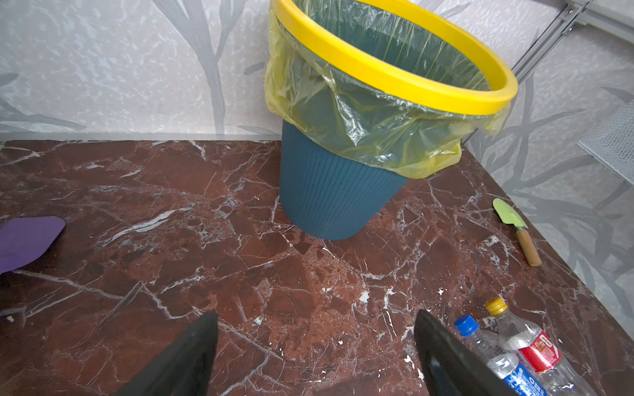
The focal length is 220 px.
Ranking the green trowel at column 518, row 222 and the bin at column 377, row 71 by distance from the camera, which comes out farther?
The green trowel is the more distant one.
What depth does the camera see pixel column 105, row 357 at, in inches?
Pixel column 105, row 357 sits about 10.2in away.
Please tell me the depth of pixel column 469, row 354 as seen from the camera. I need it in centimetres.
Looks like 6.8cm.
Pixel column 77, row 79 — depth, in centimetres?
I'd estimate 37.7cm.
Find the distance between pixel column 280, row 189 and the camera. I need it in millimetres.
Its depth is about 425mm.
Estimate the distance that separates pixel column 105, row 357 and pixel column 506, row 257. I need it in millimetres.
Best guess: 725mm.
